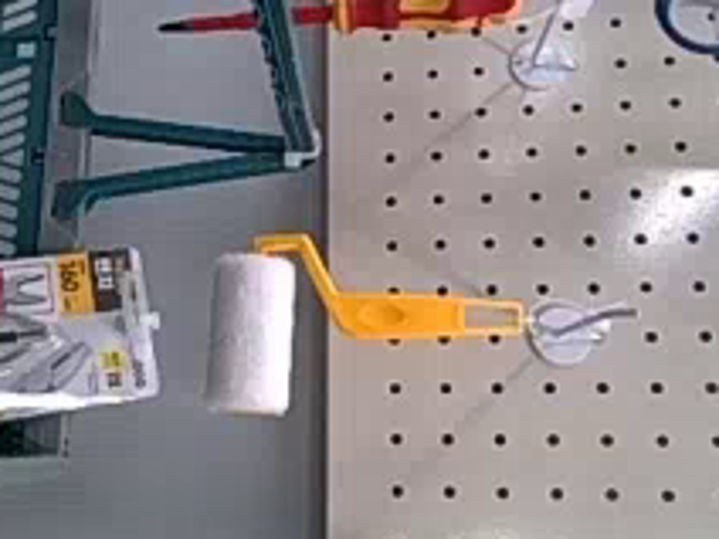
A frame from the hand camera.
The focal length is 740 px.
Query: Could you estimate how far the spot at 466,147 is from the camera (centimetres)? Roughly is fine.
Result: approx. 47 centimeters
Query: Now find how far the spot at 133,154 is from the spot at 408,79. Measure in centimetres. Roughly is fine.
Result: approx. 20 centimeters
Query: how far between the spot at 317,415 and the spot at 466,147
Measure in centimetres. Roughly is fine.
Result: approx. 19 centimeters
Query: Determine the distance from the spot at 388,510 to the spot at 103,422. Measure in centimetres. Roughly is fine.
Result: approx. 19 centimeters
